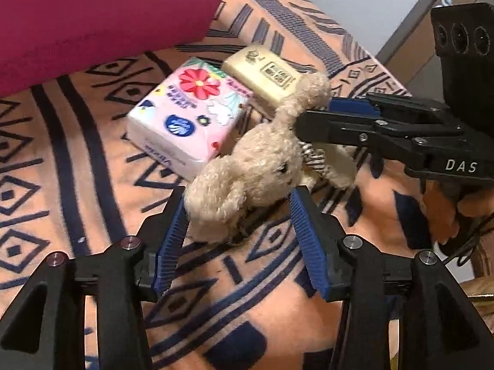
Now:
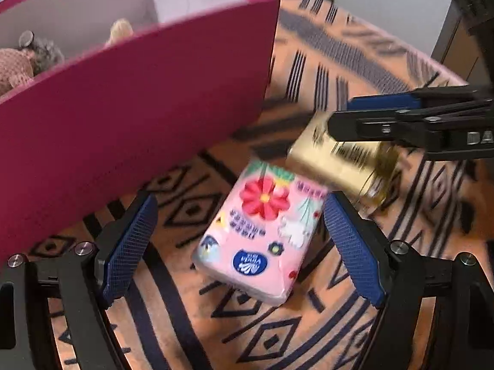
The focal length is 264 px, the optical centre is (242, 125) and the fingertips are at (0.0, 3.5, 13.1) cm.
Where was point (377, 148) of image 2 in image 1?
[299, 78]
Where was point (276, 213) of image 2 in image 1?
[208, 95]
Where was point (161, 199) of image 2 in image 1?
[107, 80]
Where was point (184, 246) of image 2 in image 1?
[119, 119]
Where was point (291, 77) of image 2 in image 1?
[236, 19]
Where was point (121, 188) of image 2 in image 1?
[72, 66]
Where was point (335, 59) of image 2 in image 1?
[278, 19]
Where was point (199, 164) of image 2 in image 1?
[145, 59]
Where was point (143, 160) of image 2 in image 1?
[96, 45]
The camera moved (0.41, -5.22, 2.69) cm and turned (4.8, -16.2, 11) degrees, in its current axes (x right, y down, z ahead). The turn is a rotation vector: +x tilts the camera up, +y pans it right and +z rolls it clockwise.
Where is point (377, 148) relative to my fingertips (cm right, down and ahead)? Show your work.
Same point in image 1: (299, 78)
Lens distortion: significant, but it mostly cancels in the depth
With the camera's turn undone = (299, 78) rotated by (-4.8, 16.2, -11) degrees = (373, 78)
Shift in y = 78 - 148 = -70 px
Pixels from centre = 78 - 125 = -47 px
Depth = (focal length * move down - pixels from centre * move ahead) / shift = (264 * (-5.22) - (-47) * 2.69) / (-70) = (-1378.08 - (-126.43)) / (-70) = -1251.65 / (-70) = 17.9 cm
Right of the camera: about 10.1 cm
Down from the camera: about 1.7 cm
From the fingertips = (right, down, depth) - fingertips = (10.1, 1.7, 17.9) - (0.0, 3.5, 13.1) = (10.1, -1.8, 4.8) cm
Would the fingertips close on that exact spot? no
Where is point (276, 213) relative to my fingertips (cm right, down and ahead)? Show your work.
Same point in image 1: (208, 95)
Lens distortion: small
With the camera's turn undone = (208, 95) rotated by (-4.8, 16.2, -11) degrees = (280, 117)
Shift in y = 117 - 213 = -96 px
Pixels from centre = 117 - 125 = -8 px
Depth = (focal length * move down - pixels from centre * move ahead) / shift = (264 * (-5.22) - (-8) * 2.69) / (-96) = (-1378.08 - (-21.52)) / (-96) = -1356.56 / (-96) = 14.1 cm
Right of the camera: about 2.0 cm
Down from the camera: about 4.9 cm
From the fingertips = (right, down, depth) - fingertips = (2.0, 4.9, 14.1) - (0.0, 3.5, 13.1) = (2.0, 1.4, 1.0) cm
Would the fingertips close on that exact spot? maybe
